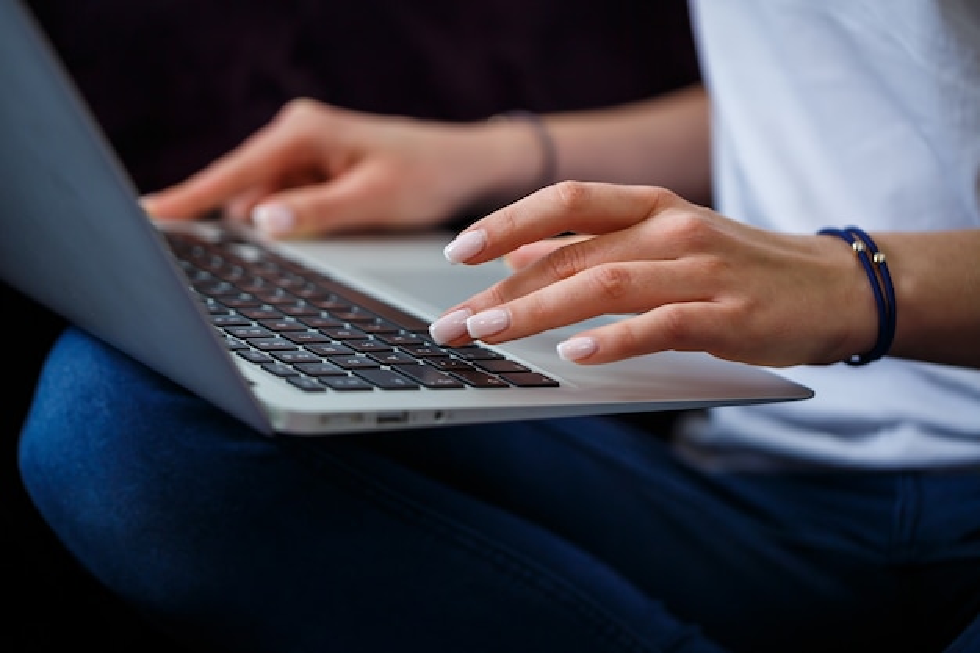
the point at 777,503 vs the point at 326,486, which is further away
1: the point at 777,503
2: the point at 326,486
1
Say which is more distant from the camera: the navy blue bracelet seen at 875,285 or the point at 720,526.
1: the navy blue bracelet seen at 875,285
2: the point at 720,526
2
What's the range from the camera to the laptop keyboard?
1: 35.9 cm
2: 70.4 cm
2
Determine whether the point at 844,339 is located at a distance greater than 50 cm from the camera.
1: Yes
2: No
1
